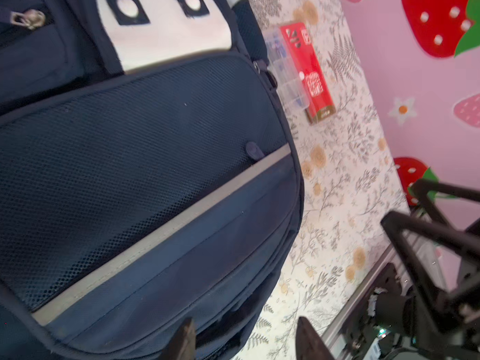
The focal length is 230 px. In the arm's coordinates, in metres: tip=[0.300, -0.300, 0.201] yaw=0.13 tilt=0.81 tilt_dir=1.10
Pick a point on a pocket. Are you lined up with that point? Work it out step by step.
Pocket: pixel (3, 48)
Going straight down, the gripper lands at: (182, 291)
Error right in the picture ≈ -0.118 m
Error up in the picture ≈ 0.149 m
Picture right, in the arm's axes = (cos(yaw), sin(yaw)) = (cos(0.13), sin(0.13)) = (0.992, 0.130)
Picture up, in the arm's axes = (-sin(yaw), cos(yaw)) = (-0.130, 0.992)
Move = error right · picture right + error up · picture up = -0.118 · (0.992, 0.130) + 0.149 · (-0.130, 0.992) = (-0.136, 0.132) m
Goal = tip + move = (0.300, -0.300) + (-0.136, 0.132) = (0.164, -0.168) m
Length of the move = √((-0.136)² + 0.132²) = 0.190 m
Lined up (within 0.02 m)? 0.190 ≥ 0.02, so no
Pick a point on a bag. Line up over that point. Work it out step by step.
Bag: pixel (116, 180)
Going straight down, the gripper lands at: (182, 291)
Error right in the picture ≈ -0.049 m
Error up in the picture ≈ 0.073 m
Picture right, in the arm's axes = (cos(yaw), sin(yaw)) = (cos(0.13), sin(0.13)) = (0.992, 0.130)
Picture up, in the arm's axes = (-sin(yaw), cos(yaw)) = (-0.130, 0.992)
Move = error right · picture right + error up · picture up = -0.049 · (0.992, 0.130) + 0.073 · (-0.130, 0.992) = (-0.058, 0.066) m
Goal = tip + move = (0.300, -0.300) + (-0.058, 0.066) = (0.242, -0.234) m
Length of the move = √((-0.058)² + 0.066²) = 0.088 m
Lined up before the move (within 0.02 m)? 0.088 ≥ 0.02, so no
